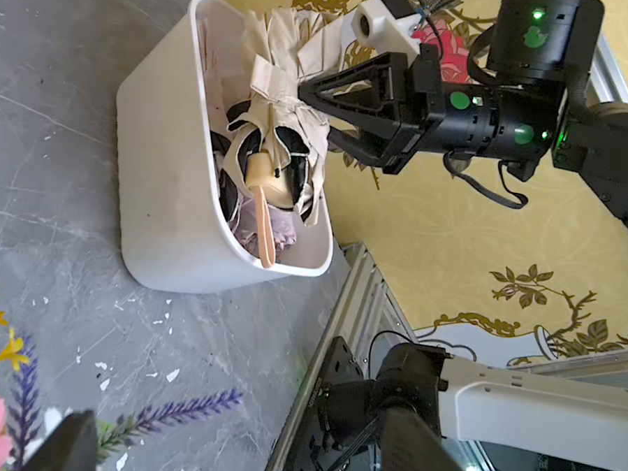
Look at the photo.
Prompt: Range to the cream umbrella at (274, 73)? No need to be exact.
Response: Around 37 centimeters

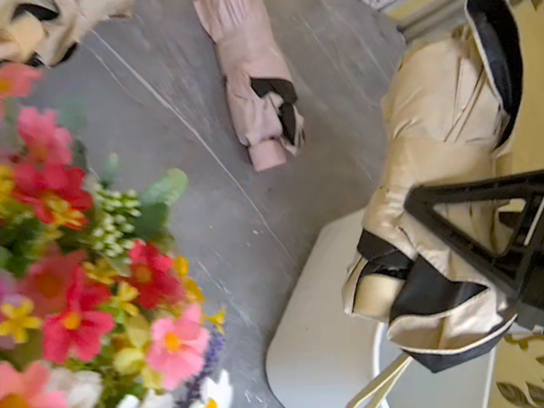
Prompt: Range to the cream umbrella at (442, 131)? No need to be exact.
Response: Around 31 centimeters

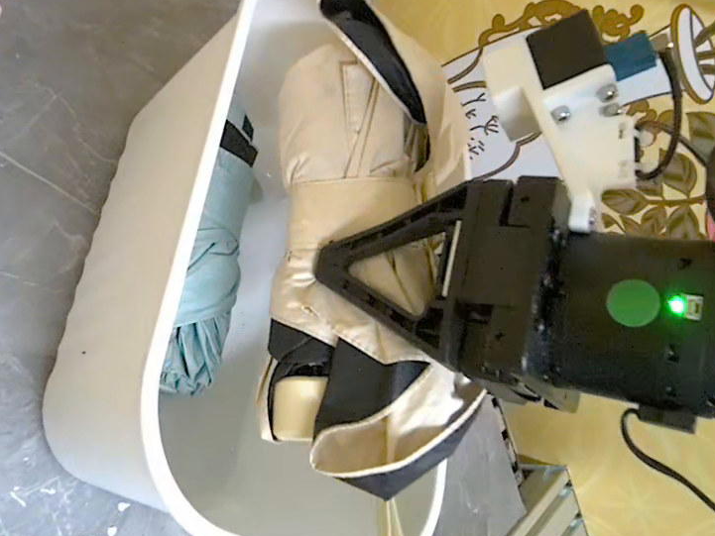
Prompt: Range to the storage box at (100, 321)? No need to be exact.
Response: Around 28 centimeters

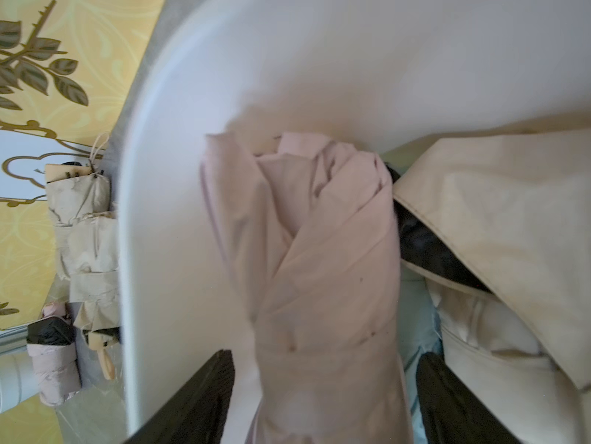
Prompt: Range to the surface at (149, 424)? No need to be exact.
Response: Around 7 centimeters

